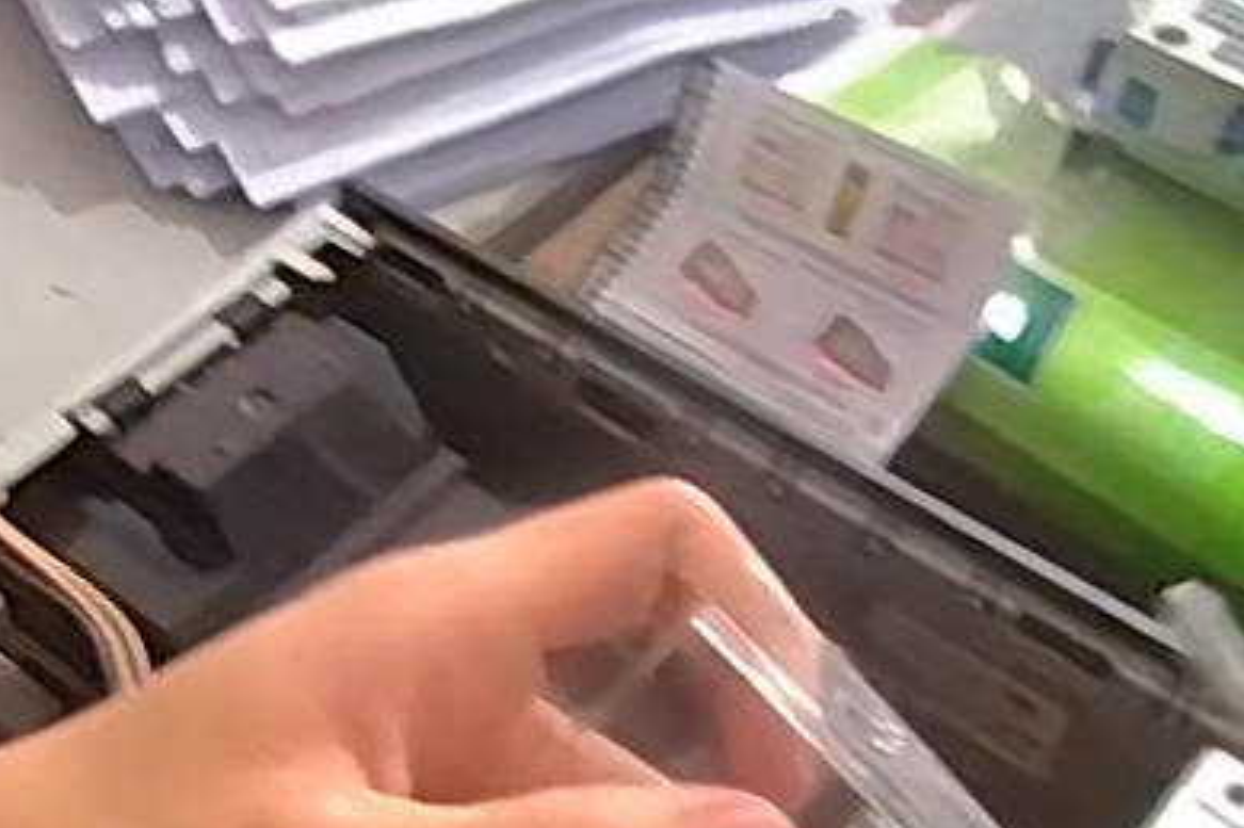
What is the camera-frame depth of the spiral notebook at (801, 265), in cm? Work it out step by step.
Opposite edges: (649, 181), (969, 352)
Real span across the view: about 9.6 cm
Apparent span = sqrt((969 - 649)^2 + (352 - 181)^2) = 363 px
Focal length: about 1810 px
Depth = focal length * real span / apparent span = 1810 * 9.6 / 363 = 47.9 cm
